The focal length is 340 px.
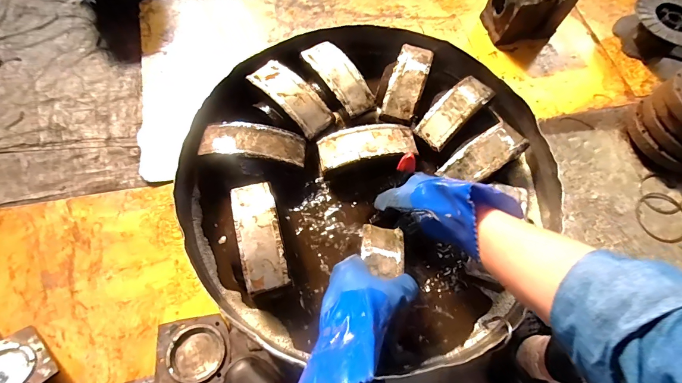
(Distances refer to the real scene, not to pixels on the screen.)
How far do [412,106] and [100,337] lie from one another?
87.6 centimetres

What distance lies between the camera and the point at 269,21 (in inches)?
46.63

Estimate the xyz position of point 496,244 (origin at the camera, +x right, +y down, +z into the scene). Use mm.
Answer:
(163, 56, 353)

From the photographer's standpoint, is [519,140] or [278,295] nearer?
[278,295]

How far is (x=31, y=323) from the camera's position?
82.5 cm

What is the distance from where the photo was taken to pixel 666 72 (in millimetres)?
1097

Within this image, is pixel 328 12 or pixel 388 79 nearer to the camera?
pixel 388 79

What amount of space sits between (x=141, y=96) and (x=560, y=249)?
1171mm

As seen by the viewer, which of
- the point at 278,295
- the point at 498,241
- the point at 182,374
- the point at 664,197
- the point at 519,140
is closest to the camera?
the point at 498,241

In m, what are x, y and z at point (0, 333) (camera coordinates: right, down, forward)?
(-0.823, 0.344, 0.813)

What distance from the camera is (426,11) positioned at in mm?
1192

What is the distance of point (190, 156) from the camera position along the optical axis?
1.686 feet

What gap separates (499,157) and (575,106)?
0.74 meters

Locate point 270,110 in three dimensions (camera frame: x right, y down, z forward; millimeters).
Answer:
(-119, -136, 568)

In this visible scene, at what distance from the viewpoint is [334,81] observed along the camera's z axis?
0.57 meters

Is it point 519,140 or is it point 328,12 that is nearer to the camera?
point 519,140

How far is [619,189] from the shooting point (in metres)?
0.90

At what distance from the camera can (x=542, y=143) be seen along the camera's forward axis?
1.793 feet

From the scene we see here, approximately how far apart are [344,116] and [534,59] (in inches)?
36.22

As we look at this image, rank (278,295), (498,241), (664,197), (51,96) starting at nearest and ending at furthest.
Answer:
(498,241) → (278,295) → (664,197) → (51,96)

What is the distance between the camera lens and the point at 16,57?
1.14m

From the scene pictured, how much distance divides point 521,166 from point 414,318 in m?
0.32

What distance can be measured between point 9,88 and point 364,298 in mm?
1380
